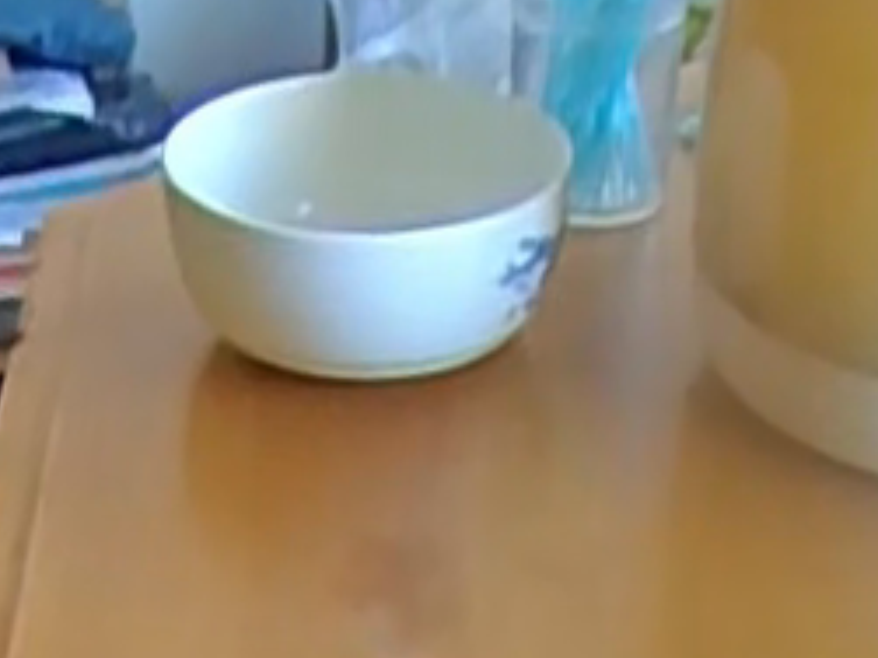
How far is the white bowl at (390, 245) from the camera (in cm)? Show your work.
Edges: (167, 220), (566, 220)
Real size ≈ 10.7 cm
Size in pixels = 566 - 167 = 399 px
Focal length ≈ 2190 px
Depth = focal length * real size / size in pixels = 2190 * 10.7 / 399 = 58.7 cm
